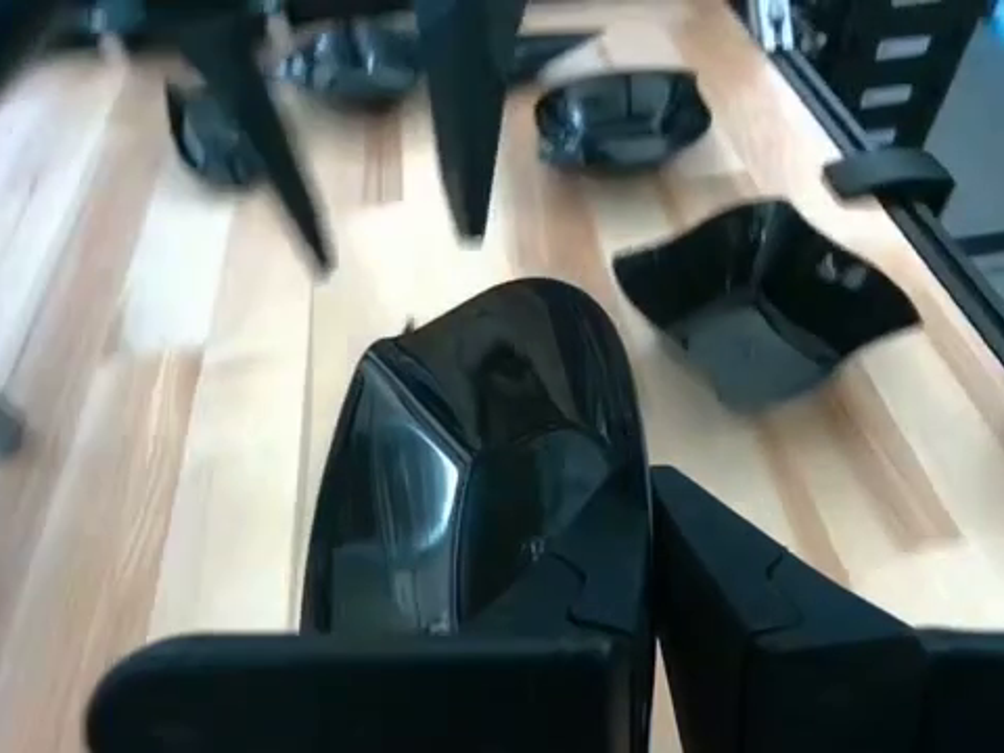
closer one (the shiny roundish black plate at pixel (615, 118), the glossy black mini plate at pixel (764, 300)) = the glossy black mini plate
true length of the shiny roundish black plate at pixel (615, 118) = 0.09 meters
